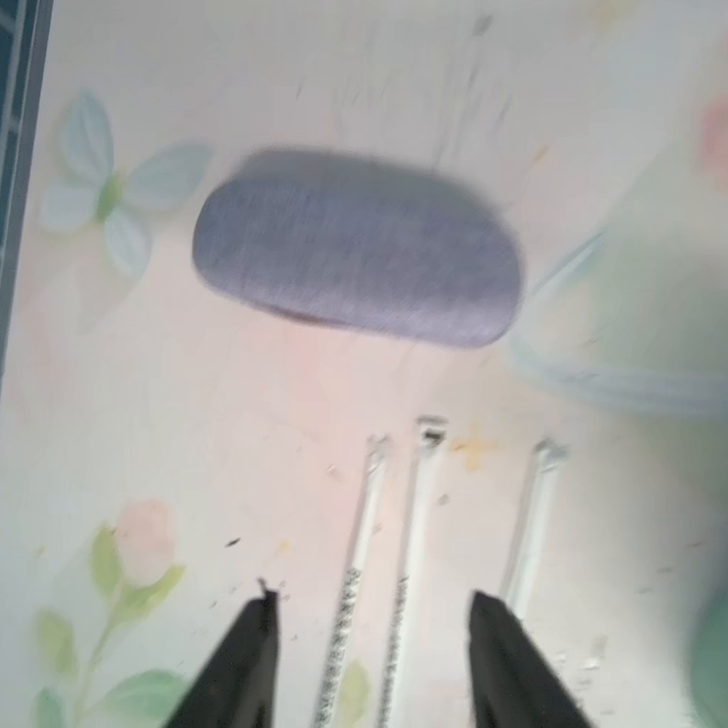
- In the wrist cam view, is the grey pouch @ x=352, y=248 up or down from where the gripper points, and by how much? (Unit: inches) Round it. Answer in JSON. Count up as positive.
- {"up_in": 1}
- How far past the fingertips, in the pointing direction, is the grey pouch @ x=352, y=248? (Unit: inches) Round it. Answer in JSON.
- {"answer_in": 6}
